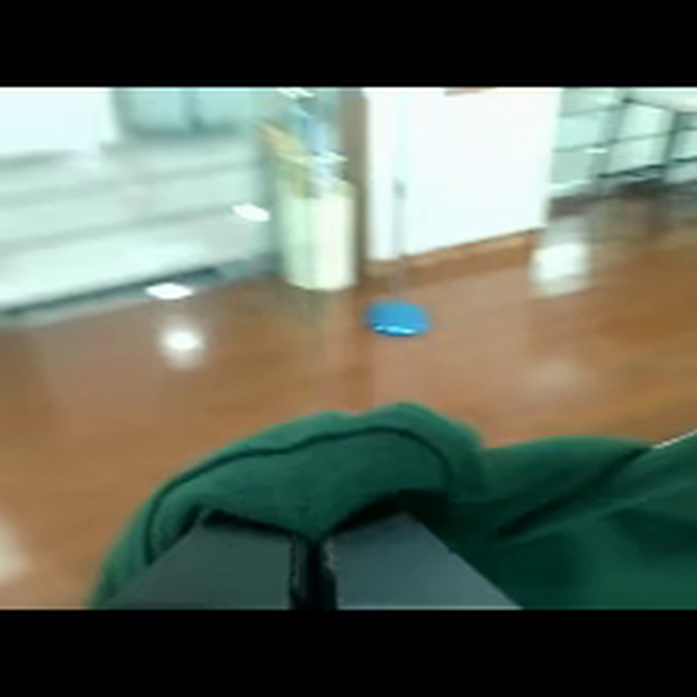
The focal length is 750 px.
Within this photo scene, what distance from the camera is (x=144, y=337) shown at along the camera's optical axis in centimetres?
316.4

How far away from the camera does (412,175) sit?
11.175 feet

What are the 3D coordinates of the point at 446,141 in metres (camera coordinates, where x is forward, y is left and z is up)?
(3.392, -0.552, 0.995)

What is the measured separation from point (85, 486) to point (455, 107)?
2.239m

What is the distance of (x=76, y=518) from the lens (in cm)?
225.3

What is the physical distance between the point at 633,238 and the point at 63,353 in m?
2.933

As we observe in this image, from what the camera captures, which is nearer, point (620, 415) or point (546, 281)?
point (620, 415)

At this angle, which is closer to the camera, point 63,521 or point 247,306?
point 63,521

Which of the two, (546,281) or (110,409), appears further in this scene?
(546,281)

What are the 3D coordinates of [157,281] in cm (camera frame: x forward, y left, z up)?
(327.8, 73.5, 34.7)

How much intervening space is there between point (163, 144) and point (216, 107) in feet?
0.849

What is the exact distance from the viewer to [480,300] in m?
3.439

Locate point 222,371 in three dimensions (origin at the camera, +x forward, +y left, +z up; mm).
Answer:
(2938, 402, -44)

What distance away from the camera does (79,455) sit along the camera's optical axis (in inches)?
98.64

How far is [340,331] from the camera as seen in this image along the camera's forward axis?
3212 mm

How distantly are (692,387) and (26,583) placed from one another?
2.359m

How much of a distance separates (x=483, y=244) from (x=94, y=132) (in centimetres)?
197.7

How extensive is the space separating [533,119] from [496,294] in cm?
86.6

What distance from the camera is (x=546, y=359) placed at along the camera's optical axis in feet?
9.805

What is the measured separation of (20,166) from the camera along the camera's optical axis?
275.7 centimetres

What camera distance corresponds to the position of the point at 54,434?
2613 millimetres
